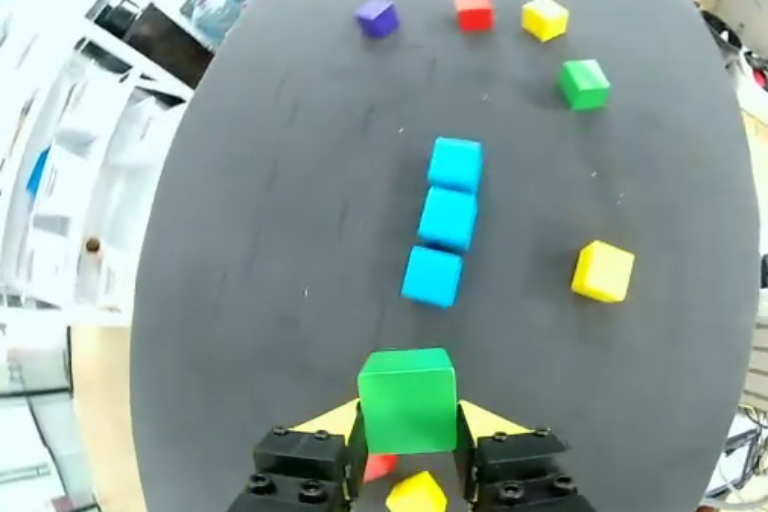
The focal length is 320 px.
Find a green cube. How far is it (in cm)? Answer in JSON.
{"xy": [406, 395], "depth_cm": 10.0}
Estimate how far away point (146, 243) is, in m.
0.305
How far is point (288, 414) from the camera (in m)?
0.239
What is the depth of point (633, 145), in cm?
19.5
